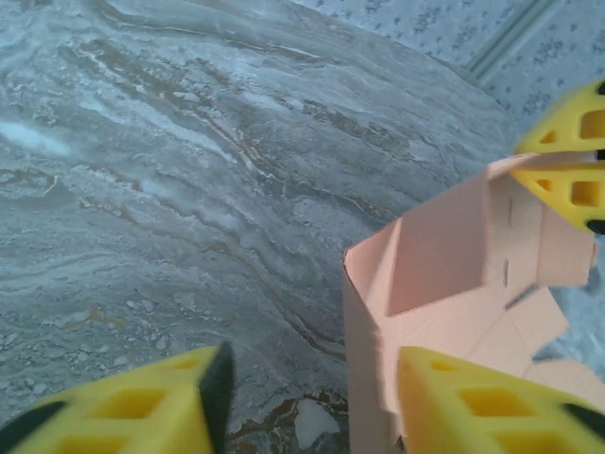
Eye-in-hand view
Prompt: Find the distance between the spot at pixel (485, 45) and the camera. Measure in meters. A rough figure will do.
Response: 0.70 m or so.

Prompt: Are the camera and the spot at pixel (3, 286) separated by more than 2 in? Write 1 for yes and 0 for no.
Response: 1

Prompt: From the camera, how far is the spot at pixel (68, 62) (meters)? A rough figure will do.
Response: Roughly 0.21 m from the viewpoint.

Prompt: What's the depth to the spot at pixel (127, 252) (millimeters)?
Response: I'd estimate 160 mm.

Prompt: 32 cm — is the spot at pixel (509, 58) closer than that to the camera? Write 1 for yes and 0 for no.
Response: 0

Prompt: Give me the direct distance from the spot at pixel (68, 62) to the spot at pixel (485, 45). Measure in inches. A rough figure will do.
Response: I get 29 in.

